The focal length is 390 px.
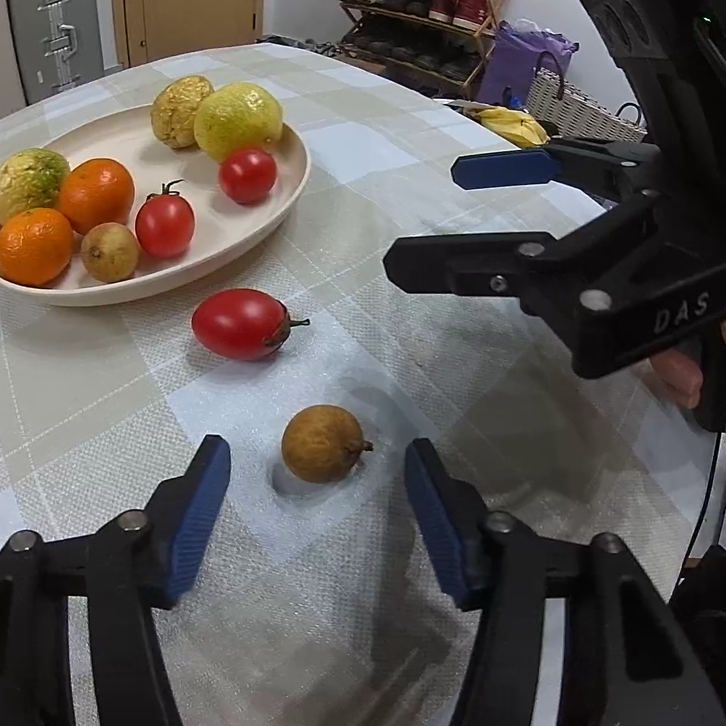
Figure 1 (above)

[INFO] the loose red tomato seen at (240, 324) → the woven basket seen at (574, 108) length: 1.008 metres
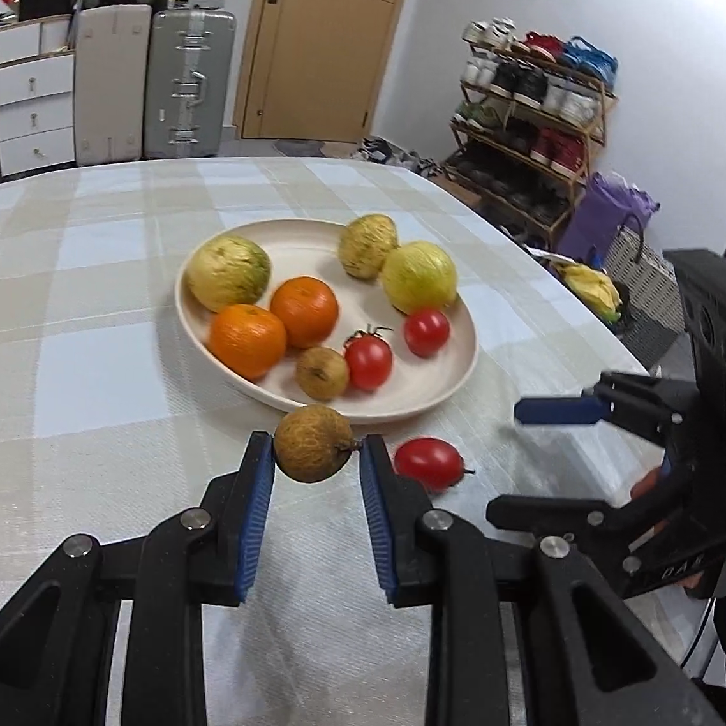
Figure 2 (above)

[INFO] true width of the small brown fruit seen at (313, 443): 0.025 metres
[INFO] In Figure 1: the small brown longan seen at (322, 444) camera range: 0.111 metres
